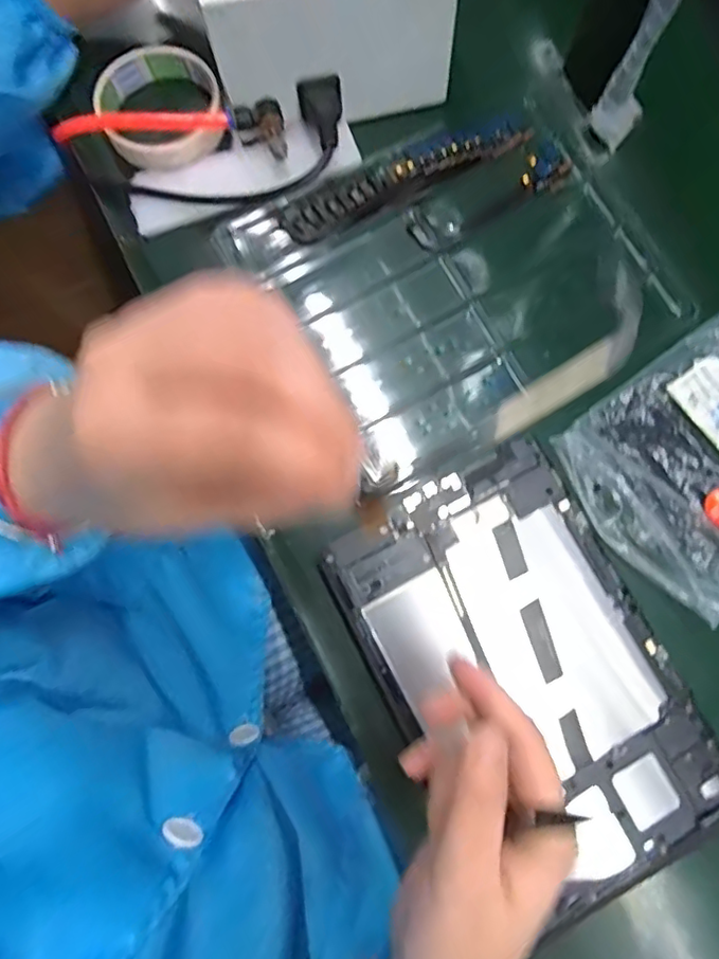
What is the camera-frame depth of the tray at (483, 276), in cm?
41.8
